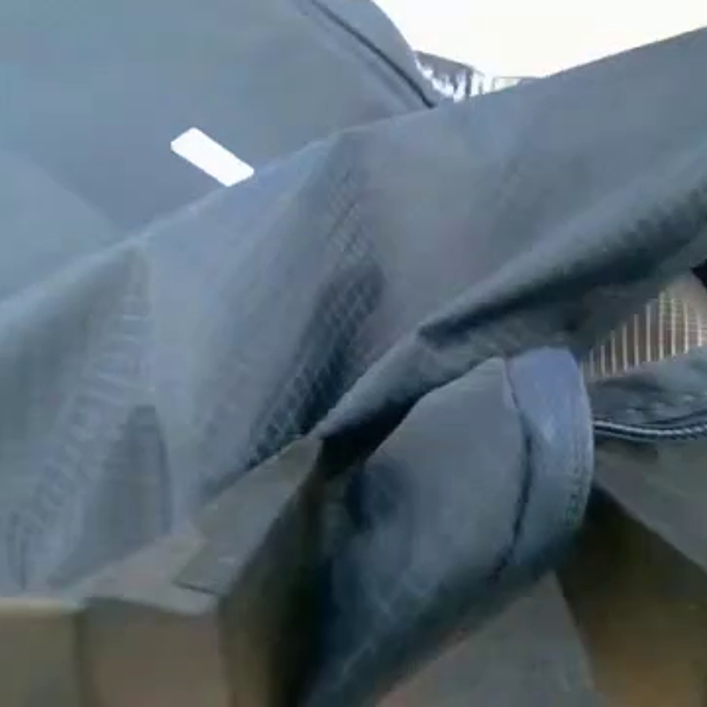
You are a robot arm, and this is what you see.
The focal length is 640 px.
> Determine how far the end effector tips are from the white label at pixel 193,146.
about 181 millimetres
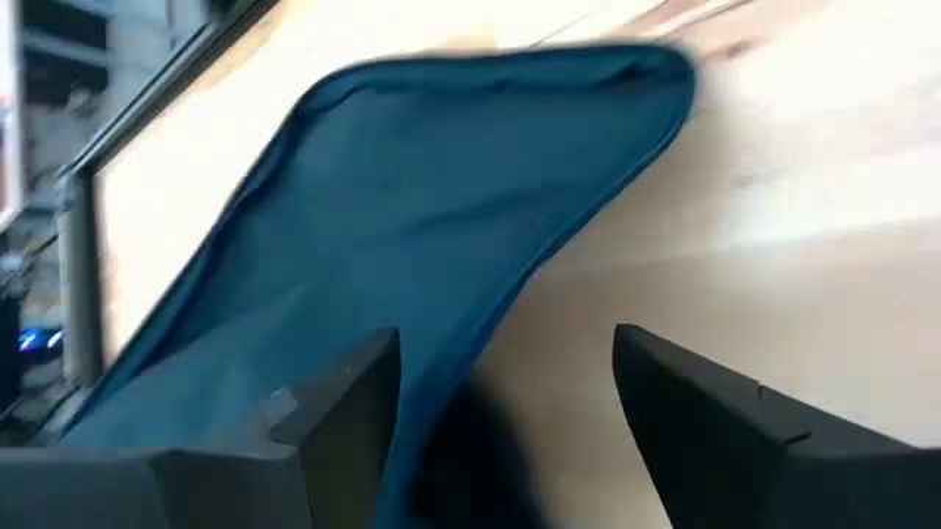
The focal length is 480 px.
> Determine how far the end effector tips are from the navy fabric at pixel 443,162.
about 153 millimetres
